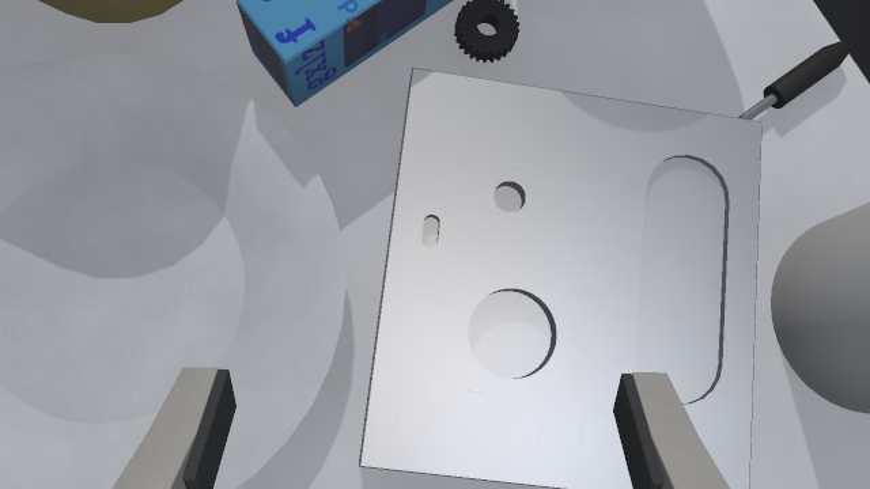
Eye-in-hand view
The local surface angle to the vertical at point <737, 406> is 90 deg.
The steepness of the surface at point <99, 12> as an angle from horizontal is 90 deg.
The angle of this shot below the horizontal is 78 deg.
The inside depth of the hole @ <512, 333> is 0.3 in.
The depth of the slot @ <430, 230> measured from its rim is 0.2 in.
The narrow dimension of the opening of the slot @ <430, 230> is 0.2 in.
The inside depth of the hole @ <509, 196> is 0.3 in.
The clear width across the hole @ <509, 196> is 0.5 in.
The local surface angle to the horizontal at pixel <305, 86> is 90 deg.
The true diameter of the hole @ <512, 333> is 1.2 in.
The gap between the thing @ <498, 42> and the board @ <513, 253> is 0.6 in.
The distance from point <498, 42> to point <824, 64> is 5.2 in.
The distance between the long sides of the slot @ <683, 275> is 1.2 in.
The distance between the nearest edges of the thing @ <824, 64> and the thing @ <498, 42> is 3.7 in.
